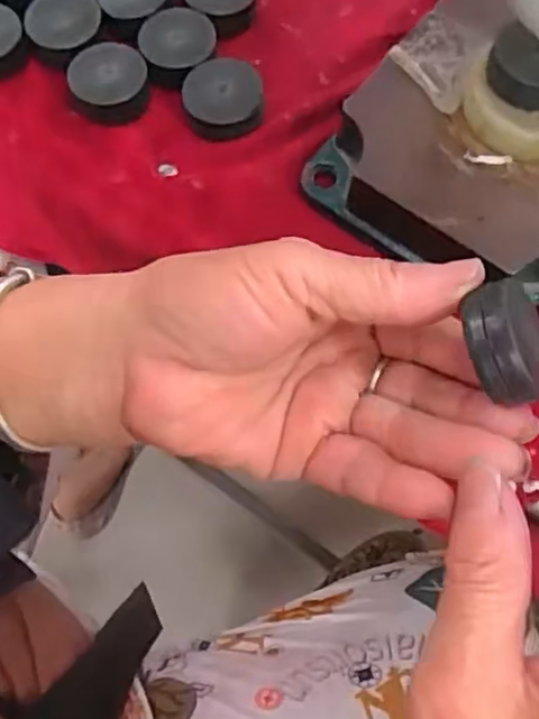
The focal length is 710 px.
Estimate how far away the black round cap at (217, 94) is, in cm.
29.9
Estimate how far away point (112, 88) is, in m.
0.30
